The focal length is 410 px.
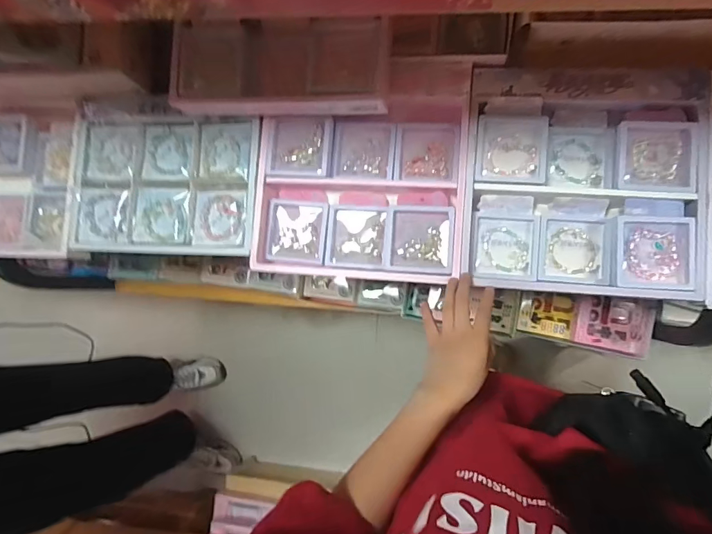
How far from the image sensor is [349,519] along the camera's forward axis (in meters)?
0.351

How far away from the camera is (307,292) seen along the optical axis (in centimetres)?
86.9

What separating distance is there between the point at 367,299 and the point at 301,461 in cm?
72.8

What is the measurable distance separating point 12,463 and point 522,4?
1.218 metres

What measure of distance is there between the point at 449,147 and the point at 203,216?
14.52 inches

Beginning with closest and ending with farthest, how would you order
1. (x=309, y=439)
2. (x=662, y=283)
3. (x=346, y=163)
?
(x=662, y=283)
(x=346, y=163)
(x=309, y=439)

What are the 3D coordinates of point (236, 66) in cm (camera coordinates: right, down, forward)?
(-15.5, -26.7, 56.1)

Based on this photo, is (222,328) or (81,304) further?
(222,328)

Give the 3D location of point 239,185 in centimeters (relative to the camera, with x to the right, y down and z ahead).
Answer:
(-16.5, -11.7, 60.7)

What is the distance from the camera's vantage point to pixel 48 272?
0.993 meters

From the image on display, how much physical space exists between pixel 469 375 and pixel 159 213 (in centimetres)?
50.2

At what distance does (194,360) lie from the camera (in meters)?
1.382

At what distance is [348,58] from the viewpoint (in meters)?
0.512

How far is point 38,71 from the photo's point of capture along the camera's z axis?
24.24 inches

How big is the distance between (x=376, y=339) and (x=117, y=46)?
3.042 feet

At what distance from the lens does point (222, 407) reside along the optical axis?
1359mm

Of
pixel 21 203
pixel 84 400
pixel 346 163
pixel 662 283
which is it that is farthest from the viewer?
pixel 84 400

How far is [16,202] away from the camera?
0.715 meters

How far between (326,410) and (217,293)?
1.854ft

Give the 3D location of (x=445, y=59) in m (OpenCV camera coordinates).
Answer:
(0.120, -0.276, 0.533)

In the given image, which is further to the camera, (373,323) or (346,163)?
(373,323)

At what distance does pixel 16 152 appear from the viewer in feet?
2.321

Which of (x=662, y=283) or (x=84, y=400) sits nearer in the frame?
(x=662, y=283)
